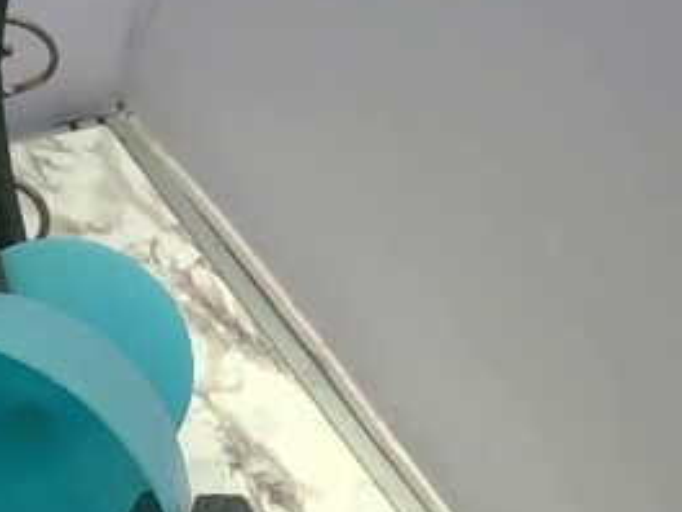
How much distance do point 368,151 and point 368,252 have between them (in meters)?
0.08

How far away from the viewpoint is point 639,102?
577 mm

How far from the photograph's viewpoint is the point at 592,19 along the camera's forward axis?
588mm

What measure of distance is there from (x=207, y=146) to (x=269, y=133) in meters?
0.09

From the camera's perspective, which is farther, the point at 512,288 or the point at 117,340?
the point at 512,288

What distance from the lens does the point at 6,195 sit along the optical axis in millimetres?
284

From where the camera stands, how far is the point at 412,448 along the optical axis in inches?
31.20

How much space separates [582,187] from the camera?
24.34 inches

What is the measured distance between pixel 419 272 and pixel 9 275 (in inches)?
19.49

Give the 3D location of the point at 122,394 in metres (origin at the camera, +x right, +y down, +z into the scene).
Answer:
(-0.032, 0.020, 0.146)

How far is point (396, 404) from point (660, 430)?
0.772 ft

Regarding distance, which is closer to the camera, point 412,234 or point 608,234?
point 608,234

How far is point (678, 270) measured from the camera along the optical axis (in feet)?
1.90

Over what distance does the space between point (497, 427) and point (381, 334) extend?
124 millimetres

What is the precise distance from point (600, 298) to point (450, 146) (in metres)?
0.14

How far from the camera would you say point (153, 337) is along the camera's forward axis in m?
0.28

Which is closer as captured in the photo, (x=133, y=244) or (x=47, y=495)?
(x=47, y=495)

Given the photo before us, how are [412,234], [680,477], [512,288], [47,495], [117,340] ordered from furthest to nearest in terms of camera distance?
[412,234] → [512,288] → [680,477] → [117,340] → [47,495]

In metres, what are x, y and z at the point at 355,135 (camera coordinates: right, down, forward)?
(0.009, -0.086, 0.763)

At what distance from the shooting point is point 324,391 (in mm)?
815

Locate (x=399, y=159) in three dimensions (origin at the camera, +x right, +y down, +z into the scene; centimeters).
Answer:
(3.9, -6.6, 73.3)

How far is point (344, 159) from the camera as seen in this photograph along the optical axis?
778 millimetres

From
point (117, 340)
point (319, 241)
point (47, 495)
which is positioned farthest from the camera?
point (319, 241)
